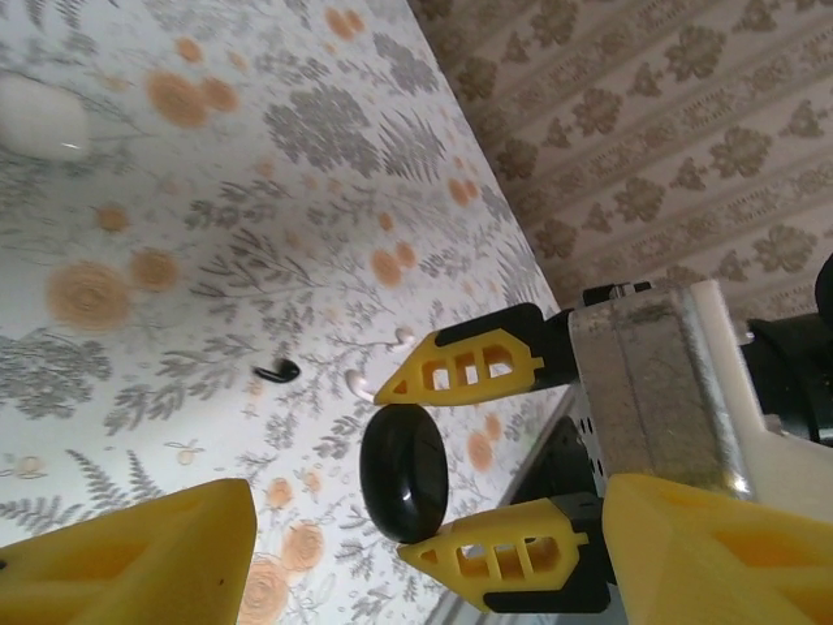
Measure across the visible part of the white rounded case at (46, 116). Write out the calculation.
Real size ≈ 4.3 cm
Endpoints: (46, 83), (46, 159)
Size in pixels = 159 − 83 = 76 px
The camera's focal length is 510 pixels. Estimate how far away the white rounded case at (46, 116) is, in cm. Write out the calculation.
Depth = focal length × real size ÷ size in pixels = 510 × 4.3 ÷ 76 = 28.9 cm
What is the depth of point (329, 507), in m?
0.351
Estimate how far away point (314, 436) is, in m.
0.362
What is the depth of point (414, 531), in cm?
16.8
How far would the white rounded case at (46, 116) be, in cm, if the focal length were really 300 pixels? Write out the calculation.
Depth = focal length × real size ÷ size in pixels = 300 × 4.3 ÷ 76 = 17.0 cm
